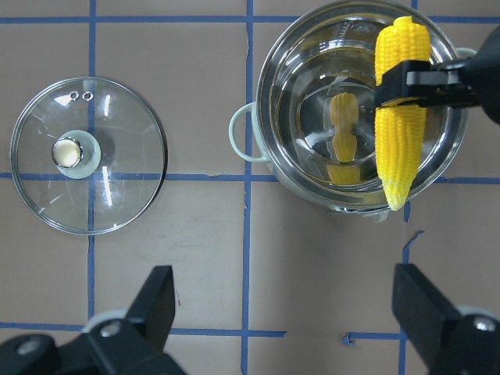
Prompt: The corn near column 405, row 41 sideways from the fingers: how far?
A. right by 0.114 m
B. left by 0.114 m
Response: A

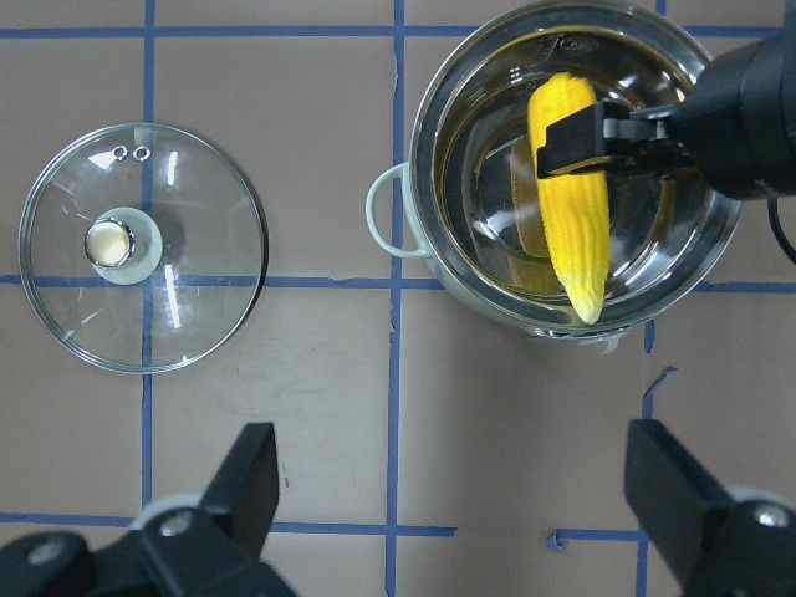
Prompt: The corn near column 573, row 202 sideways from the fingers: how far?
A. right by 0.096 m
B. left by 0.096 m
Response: A

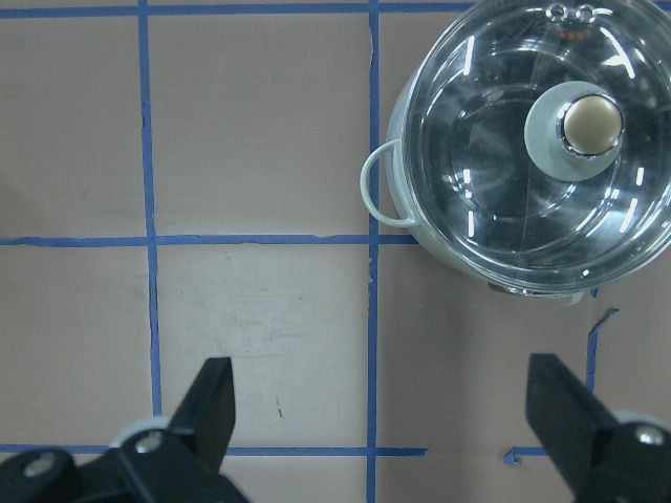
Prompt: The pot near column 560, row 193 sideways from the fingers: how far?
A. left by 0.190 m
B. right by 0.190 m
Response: B

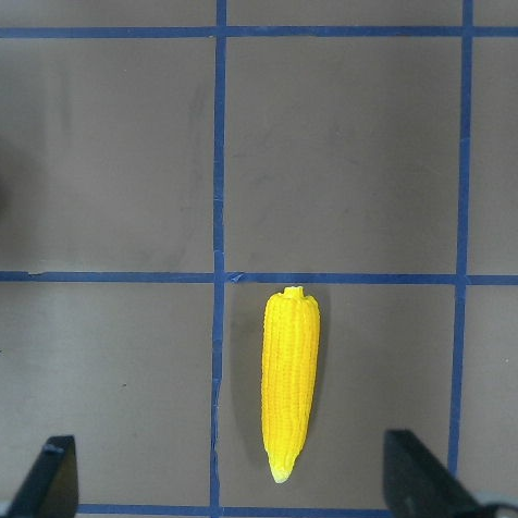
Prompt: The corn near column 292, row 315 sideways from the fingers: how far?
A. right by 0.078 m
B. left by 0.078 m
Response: A

